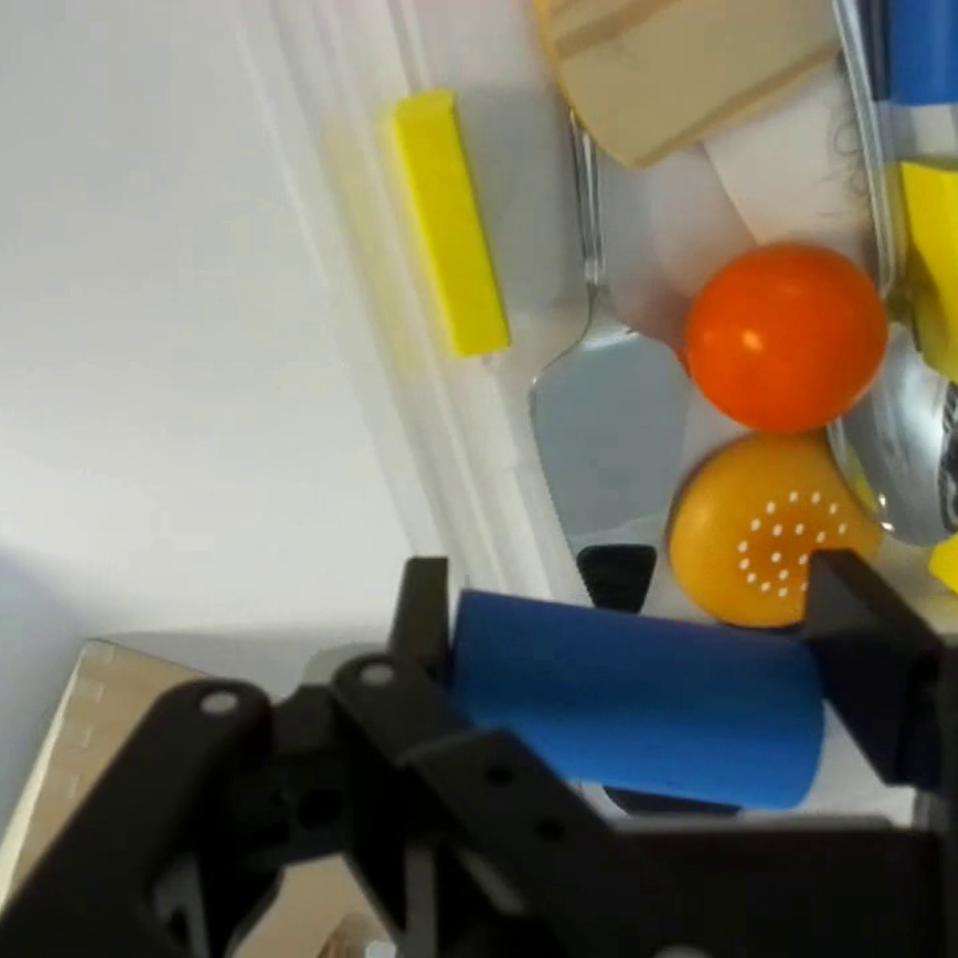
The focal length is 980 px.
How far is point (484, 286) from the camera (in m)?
0.265
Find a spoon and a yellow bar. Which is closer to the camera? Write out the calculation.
Spoon: at (902, 439), depth ≈ 29.9 cm
Yellow bar: at (450, 225), depth ≈ 25.5 cm
Depths: 25.5 < 29.9
Closer to the camera: yellow bar
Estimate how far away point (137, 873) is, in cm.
8.8
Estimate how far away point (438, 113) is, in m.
0.241
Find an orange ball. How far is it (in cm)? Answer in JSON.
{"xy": [787, 338], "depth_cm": 26.6}
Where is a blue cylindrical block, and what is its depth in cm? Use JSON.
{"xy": [635, 697], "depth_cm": 15.0}
